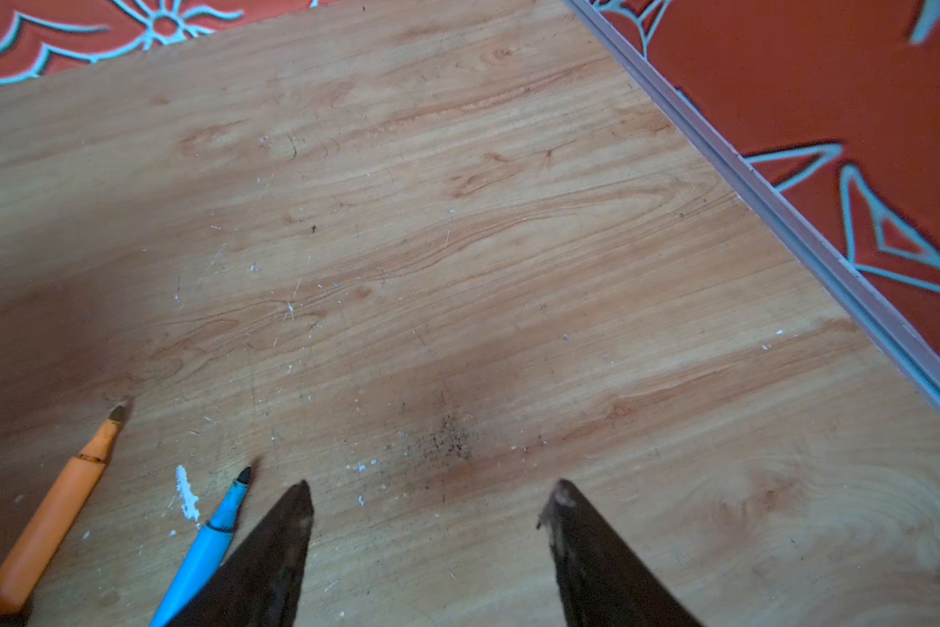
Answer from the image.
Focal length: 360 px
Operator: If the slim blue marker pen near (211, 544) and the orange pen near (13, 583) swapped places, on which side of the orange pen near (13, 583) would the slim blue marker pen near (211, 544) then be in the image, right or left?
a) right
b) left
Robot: b) left
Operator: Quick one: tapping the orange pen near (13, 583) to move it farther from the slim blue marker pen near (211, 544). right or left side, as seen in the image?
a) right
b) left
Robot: a) right
